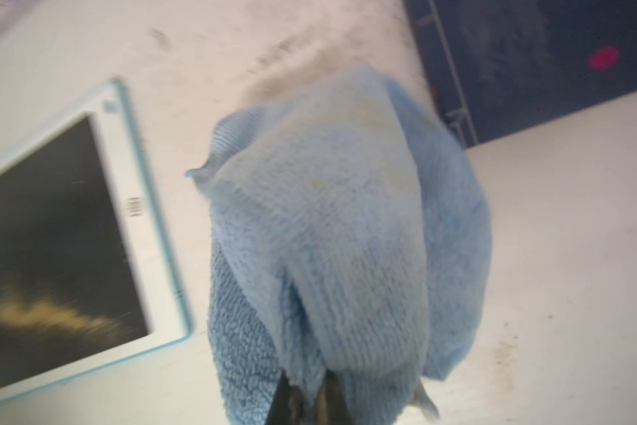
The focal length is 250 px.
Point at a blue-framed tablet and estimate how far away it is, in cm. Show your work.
Position in the image: (41, 253)
Edge pixels: (11, 150), (77, 374)
Apparent size = √((77 − 11)² + (374 − 150)²) = 234 px
Actual size ≈ 19.0 cm
Distance = focal length × actual size ÷ apparent size = 250 × 19.0 ÷ 234 = 20.3 cm
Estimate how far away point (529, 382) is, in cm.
13.1
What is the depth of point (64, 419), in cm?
20.8
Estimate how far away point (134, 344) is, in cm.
19.0
